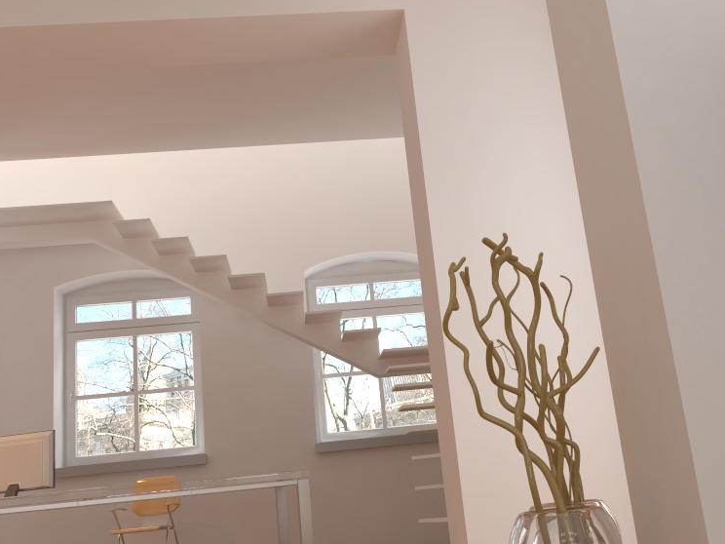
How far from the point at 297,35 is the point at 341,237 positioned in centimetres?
374

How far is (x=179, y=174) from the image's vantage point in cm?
833

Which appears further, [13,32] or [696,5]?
[13,32]

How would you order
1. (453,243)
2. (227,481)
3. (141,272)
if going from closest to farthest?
(453,243) < (227,481) < (141,272)

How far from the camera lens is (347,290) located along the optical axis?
10.3 meters

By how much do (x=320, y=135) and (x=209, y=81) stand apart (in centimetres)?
132

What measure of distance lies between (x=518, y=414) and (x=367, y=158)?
23.0 ft

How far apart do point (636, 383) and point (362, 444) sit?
6.12 m

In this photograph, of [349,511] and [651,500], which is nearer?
[651,500]

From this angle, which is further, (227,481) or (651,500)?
(227,481)

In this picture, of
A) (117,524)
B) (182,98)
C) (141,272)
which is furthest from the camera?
(141,272)

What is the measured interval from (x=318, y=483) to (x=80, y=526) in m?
2.05

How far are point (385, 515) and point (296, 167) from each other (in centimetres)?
335

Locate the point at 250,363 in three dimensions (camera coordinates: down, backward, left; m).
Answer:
(0.83, -7.94, 1.02)

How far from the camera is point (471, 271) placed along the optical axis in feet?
13.7

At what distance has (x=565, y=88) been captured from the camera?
2074 mm

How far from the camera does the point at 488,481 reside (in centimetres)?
394

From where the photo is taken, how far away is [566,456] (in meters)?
1.85

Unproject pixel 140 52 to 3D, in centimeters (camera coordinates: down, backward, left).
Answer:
(-120, -469, 121)

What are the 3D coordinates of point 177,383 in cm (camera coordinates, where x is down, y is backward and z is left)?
(127, -993, 210)

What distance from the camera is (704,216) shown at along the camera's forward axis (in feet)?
5.50

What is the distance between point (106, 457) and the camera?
26.2 ft

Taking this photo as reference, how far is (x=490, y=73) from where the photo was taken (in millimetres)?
4432
